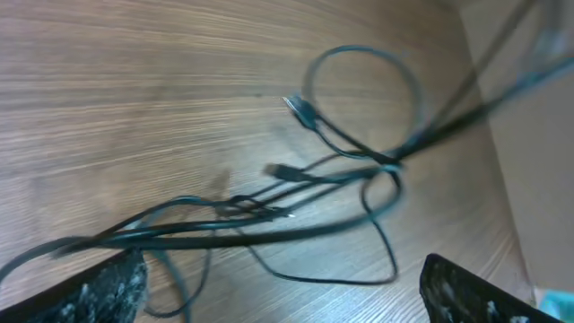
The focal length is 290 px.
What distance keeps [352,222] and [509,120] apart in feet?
2.18

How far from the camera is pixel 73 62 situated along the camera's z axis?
0.22 meters

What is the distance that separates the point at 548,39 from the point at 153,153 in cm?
90.7

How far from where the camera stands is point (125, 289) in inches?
3.28

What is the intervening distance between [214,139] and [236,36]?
0.12m

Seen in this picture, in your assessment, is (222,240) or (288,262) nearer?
(222,240)

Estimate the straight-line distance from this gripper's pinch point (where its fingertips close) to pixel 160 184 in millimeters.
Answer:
182

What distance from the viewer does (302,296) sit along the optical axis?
0.31 meters

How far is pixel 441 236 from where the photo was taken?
1.722 feet

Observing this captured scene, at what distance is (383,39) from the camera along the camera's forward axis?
20.23 inches

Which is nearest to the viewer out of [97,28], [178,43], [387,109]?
[97,28]

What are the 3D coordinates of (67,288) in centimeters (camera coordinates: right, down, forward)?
(-4.9, 2.8, 6.5)

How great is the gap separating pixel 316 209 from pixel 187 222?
0.15 m

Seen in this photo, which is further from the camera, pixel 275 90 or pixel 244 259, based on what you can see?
pixel 275 90

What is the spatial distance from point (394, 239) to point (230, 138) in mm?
293

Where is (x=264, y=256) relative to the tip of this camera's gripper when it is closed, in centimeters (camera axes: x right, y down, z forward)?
(-2.3, 6.1, 19.7)

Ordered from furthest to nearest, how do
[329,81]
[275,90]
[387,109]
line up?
[387,109], [329,81], [275,90]

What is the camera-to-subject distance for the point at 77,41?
22.3 cm

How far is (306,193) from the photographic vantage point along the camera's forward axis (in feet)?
1.12

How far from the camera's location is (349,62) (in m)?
0.44

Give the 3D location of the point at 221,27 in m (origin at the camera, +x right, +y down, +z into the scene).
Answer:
(-0.070, -0.143, 0.307)

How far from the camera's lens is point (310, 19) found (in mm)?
400

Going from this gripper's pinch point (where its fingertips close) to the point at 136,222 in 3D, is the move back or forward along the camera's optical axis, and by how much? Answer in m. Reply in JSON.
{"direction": "forward", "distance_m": 0.132}

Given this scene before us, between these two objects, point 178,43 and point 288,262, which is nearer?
point 178,43

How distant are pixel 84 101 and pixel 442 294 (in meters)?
0.26

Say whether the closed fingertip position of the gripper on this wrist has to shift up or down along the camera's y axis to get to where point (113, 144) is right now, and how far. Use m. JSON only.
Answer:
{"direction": "up", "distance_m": 0.047}

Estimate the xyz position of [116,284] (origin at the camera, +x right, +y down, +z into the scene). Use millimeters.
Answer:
(-47, 34, 79)
